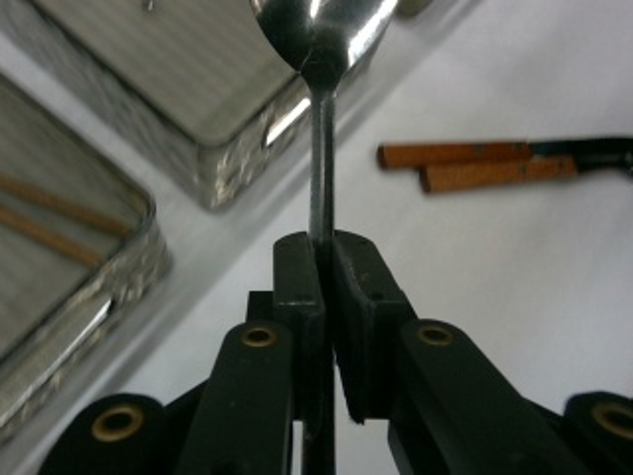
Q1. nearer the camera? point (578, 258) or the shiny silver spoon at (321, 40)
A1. The shiny silver spoon at (321, 40)

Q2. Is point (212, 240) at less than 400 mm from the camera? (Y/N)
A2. Y

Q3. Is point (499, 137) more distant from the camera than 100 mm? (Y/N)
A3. Y

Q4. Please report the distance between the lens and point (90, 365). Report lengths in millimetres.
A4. Approx. 199 mm

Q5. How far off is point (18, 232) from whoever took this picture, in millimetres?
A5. Approx. 208 mm

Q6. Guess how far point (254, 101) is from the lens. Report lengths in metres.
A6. Approx. 0.259 m

